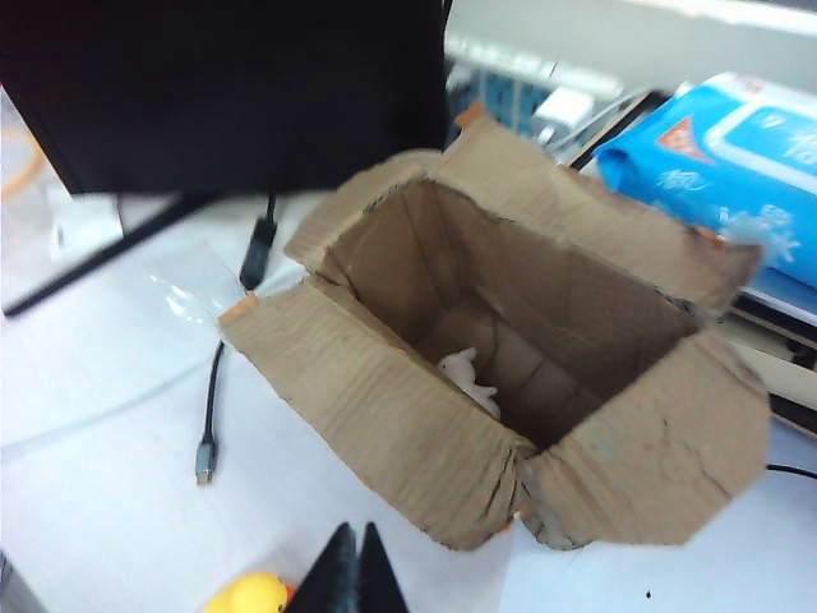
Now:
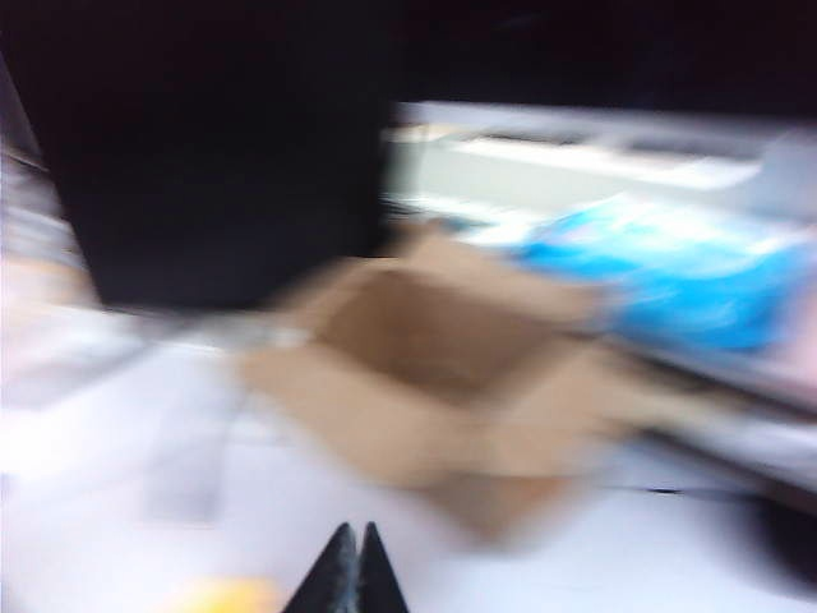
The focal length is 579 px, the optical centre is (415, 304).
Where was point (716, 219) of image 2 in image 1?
out of view
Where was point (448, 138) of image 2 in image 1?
out of view
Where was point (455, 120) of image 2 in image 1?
out of view
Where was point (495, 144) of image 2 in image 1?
out of view
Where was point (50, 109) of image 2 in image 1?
out of view
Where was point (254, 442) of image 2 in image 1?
hidden
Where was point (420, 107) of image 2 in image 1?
out of view
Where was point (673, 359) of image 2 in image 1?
out of view
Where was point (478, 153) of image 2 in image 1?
out of view
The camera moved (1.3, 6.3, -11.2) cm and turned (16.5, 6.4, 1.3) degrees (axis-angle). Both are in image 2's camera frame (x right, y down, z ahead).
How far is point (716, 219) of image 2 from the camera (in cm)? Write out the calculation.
Match in image 1: out of view, so can't triangulate
Estimated depth ~ 51.4 cm
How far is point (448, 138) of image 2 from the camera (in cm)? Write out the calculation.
Match in image 1: out of view, so can't triangulate
Estimated depth ~ 80.5 cm
